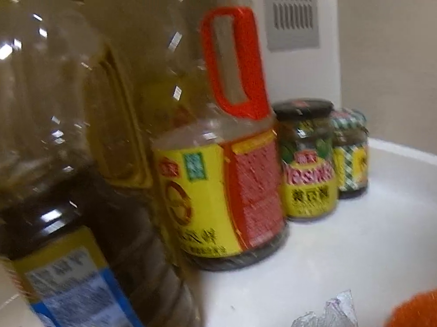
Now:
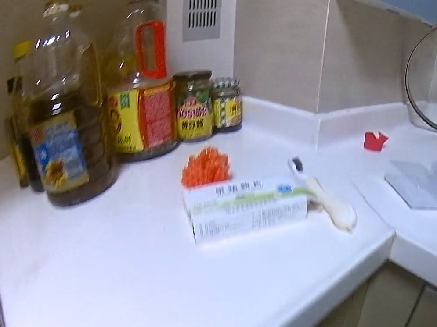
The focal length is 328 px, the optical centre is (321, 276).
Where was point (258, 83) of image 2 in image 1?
[390, 119]
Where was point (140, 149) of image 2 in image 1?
[235, 251]
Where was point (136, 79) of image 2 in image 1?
[214, 123]
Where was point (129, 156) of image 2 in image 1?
[215, 262]
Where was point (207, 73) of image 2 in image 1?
[325, 106]
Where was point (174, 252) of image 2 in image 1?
out of view
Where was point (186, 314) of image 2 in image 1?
out of view
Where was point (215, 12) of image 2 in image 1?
[311, 7]
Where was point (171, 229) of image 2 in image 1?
out of view
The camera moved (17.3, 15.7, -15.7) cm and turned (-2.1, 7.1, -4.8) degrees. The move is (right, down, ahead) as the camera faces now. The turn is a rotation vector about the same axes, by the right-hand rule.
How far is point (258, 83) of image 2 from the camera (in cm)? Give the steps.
Same point in image 1: (390, 119)
Lens distortion: too large to triangulate
Depth by eye ≈ 51.9 cm
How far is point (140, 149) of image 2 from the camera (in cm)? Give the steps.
Same point in image 1: (235, 251)
Lens distortion: too large to triangulate
Depth by eye ≈ 42.1 cm
